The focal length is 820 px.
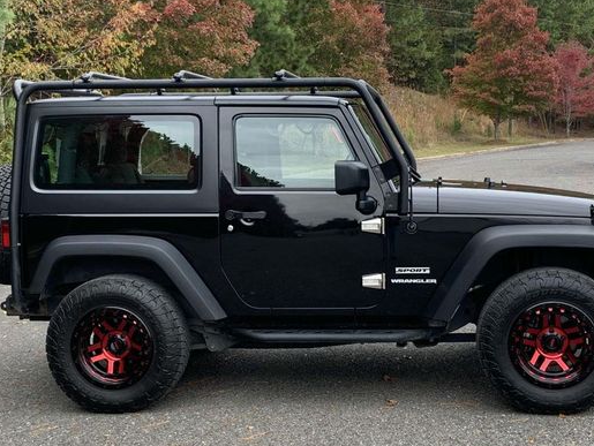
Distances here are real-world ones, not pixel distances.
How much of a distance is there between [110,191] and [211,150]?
2.21ft

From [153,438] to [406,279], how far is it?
5.62 ft

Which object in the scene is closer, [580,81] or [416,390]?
[416,390]

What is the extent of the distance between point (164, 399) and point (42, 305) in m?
0.96

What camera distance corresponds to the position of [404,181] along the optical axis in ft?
15.8

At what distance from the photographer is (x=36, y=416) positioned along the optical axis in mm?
4971

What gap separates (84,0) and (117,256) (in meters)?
15.1

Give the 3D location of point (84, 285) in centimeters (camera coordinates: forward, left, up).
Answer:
(493, 126, -37)

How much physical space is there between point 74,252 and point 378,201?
1.84 m

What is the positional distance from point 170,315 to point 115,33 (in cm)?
1285

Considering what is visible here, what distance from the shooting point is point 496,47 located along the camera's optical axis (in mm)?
51997

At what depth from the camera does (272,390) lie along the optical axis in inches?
212

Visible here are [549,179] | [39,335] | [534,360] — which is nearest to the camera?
[534,360]

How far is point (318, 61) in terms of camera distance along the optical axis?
37.9 metres

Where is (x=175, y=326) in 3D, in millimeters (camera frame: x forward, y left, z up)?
(4887, 717, -615)

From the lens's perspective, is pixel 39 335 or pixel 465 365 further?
pixel 39 335

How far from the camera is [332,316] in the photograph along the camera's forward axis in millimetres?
5019

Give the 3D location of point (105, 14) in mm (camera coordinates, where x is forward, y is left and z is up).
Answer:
(18850, 4335, 4730)

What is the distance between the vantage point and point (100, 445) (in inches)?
175

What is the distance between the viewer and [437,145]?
151 feet

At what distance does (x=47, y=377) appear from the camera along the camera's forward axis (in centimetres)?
580

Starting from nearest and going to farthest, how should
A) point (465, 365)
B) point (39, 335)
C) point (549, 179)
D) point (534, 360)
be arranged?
point (534, 360) → point (465, 365) → point (39, 335) → point (549, 179)
